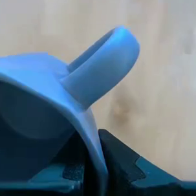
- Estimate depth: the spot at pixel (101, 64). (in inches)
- 3.4in from the camera.
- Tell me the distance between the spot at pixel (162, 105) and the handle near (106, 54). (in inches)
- approx 8.1in
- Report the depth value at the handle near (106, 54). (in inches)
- Depth: 3.4in.
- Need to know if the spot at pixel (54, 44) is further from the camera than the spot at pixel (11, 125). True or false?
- true
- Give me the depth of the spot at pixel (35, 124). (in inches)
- The camera is 5.5in from the spot at pixel (35, 124).
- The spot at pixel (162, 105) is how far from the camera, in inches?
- 10.9in, roughly.
